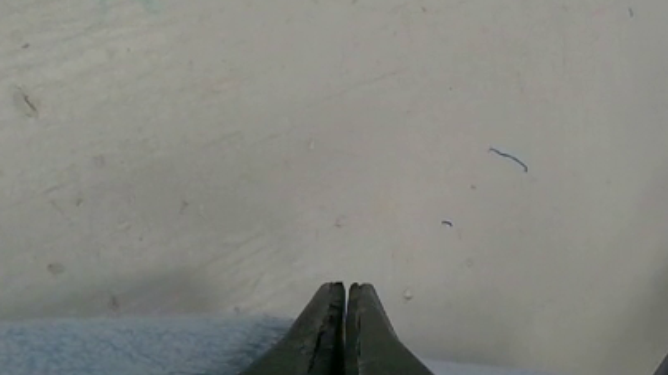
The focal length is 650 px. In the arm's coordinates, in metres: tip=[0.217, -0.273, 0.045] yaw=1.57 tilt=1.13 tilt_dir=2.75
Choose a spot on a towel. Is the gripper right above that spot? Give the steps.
Towel: at (126, 369)
Going straight down, the gripper lands at: (266, 293)
Gap right in the picture ~ -0.042 m
Gap up in the picture ~ -0.016 m
Picture right, in the arm's axes = (cos(yaw), sin(yaw)) = (cos(1.57), sin(1.57)) = (0.001, 1.000)
Picture up, in the arm's axes = (-sin(yaw), cos(yaw)) = (-1.000, 0.001)
Move = gap right * picture right + gap up * picture up = -0.042 * (0.001, 1.000) + (-0.016) * (-1.000, 0.001) = (0.016, -0.042) m
New position = tip + move = (0.217, -0.273) + (0.016, -0.042) = (0.233, -0.315) m
Distance to move = sqrt(0.016**2 + (-0.042)**2) = 0.045 m
Lined up (within 0.02 m)? 0.045 >= 0.02, so no
